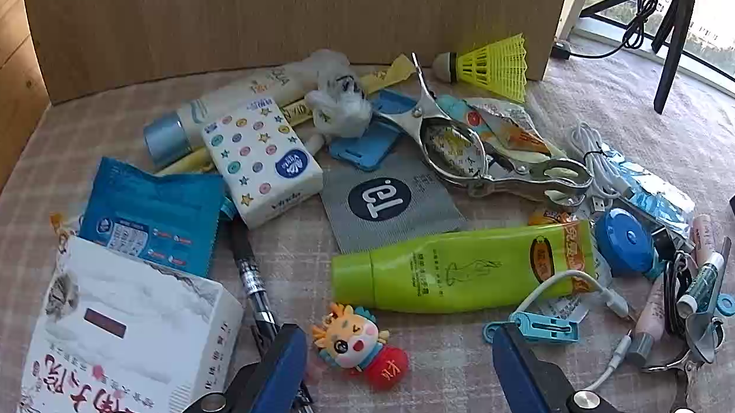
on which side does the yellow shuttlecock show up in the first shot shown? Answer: right
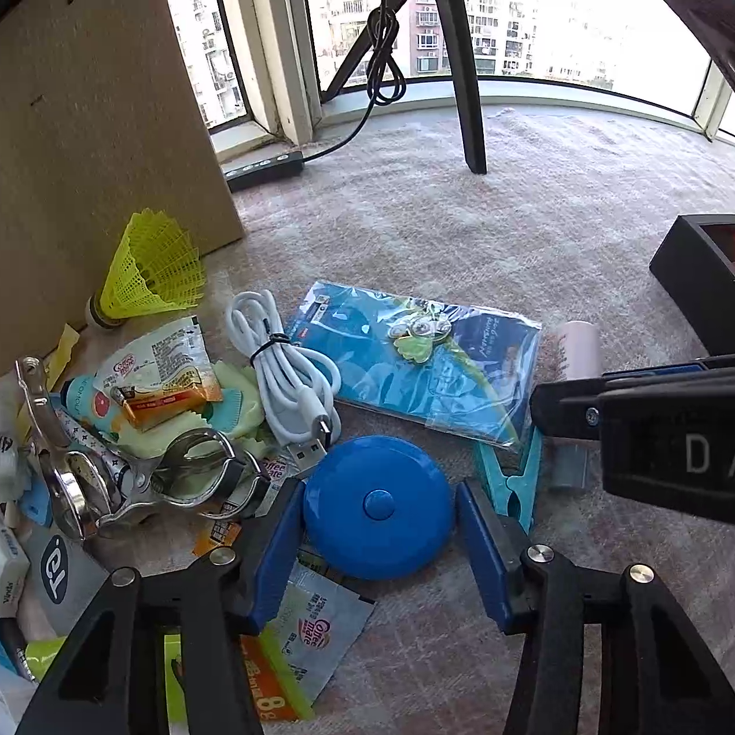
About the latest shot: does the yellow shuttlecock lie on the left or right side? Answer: left
